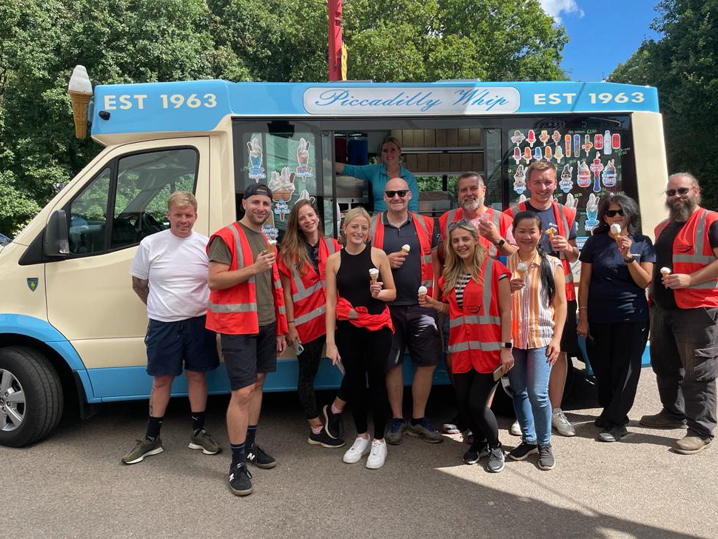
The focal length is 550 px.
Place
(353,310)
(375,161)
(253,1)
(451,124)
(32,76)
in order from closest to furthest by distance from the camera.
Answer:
(353,310), (451,124), (375,161), (32,76), (253,1)

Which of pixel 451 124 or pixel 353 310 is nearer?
pixel 353 310

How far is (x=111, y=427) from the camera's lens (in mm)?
4699

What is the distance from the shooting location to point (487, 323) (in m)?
3.68

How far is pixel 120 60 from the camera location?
17.0 m

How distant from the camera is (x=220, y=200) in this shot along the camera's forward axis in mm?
4276

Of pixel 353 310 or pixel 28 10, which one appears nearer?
pixel 353 310

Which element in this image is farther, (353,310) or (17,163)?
(17,163)

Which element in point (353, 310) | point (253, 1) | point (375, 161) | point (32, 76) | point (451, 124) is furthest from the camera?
point (253, 1)

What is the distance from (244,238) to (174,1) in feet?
57.3

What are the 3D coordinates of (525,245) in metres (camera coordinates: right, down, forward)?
(1.12, -0.16, 3.69)

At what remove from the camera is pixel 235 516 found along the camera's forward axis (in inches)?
129

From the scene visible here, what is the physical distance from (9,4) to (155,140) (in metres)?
18.0

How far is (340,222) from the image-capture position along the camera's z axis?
179 inches

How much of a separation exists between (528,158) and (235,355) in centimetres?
283

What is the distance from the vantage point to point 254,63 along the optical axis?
24417 millimetres

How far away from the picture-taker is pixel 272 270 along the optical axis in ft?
12.6

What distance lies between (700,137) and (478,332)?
1917 centimetres

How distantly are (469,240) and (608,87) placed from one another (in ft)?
6.90

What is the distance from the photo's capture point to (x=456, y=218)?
4.23m

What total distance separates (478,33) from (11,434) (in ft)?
78.8

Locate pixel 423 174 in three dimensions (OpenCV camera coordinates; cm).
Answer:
(67, -99, 570)

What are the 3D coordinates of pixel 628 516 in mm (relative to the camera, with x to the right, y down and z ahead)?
(1566, 1433, 3181)
